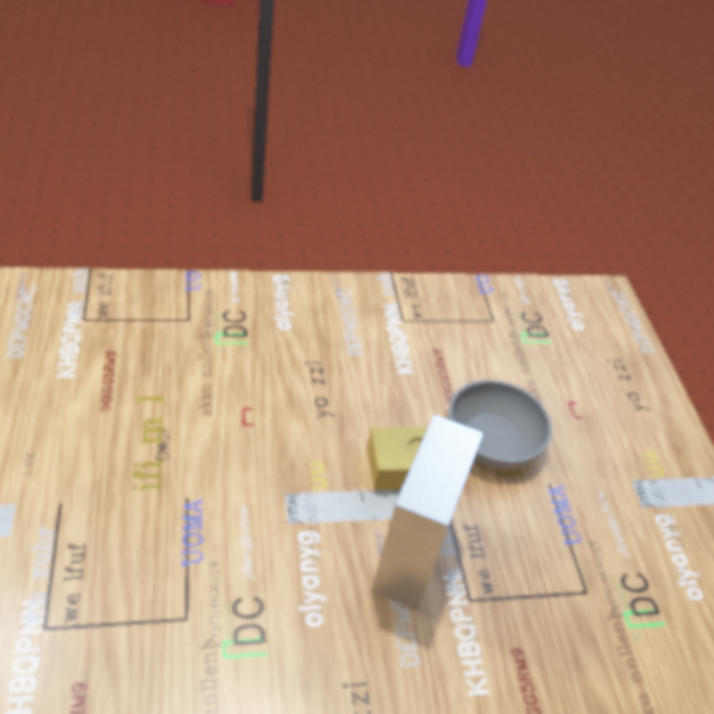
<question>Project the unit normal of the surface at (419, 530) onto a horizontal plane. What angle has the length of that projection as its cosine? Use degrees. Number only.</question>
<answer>0</answer>
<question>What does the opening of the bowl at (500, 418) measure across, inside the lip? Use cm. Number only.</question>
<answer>10.3</answer>
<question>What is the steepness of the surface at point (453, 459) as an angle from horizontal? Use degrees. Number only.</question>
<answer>0</answer>
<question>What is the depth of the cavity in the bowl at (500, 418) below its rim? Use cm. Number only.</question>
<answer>2.9</answer>
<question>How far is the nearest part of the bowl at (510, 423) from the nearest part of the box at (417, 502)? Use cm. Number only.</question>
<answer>6.7</answer>
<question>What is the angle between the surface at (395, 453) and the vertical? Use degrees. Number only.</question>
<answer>90</answer>
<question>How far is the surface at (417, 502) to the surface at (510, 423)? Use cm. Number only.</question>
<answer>28.1</answer>
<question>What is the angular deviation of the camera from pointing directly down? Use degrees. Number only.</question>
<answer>45</answer>
